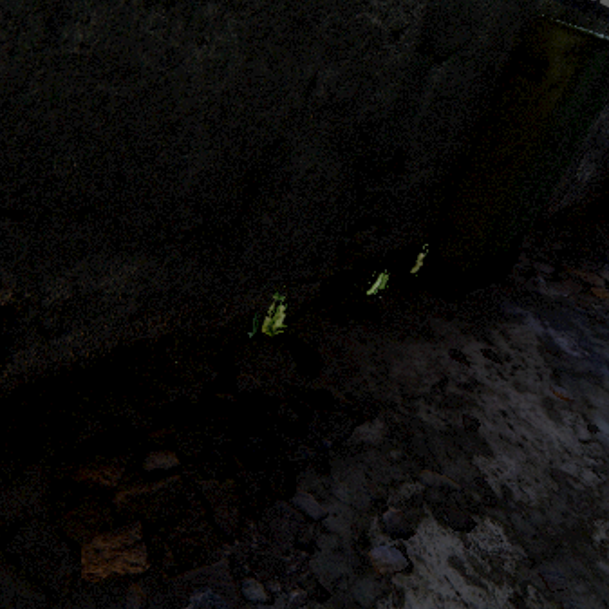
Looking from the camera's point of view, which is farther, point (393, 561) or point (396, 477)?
point (396, 477)

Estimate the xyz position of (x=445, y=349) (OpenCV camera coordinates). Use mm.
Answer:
(1216, 414, 5096)

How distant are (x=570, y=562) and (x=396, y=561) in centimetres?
120

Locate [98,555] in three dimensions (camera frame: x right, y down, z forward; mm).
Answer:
(-925, 1131, 2479)

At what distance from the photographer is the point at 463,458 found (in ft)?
13.1

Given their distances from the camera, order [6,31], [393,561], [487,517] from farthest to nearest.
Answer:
1. [487,517]
2. [393,561]
3. [6,31]

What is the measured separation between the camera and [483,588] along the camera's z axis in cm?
313

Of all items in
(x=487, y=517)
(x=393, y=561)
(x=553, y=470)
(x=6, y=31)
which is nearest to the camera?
(x=6, y=31)

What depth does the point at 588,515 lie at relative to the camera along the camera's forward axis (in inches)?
153

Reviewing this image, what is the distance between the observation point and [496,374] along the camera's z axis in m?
5.01

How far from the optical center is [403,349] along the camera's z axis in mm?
4888

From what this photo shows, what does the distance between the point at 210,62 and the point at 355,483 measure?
244 cm

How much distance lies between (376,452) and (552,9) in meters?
3.86

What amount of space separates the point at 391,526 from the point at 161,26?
9.13 ft

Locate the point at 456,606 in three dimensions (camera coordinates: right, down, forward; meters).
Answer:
(0.79, 1.59, 2.98)

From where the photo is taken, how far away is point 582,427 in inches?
187

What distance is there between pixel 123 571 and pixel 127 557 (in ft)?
0.20

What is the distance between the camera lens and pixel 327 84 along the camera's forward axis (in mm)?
3413

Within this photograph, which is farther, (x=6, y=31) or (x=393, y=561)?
(x=393, y=561)

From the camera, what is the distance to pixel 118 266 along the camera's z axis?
299 centimetres

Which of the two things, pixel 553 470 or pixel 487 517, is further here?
pixel 553 470

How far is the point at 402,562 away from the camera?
3060 millimetres

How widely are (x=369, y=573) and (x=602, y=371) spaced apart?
375cm
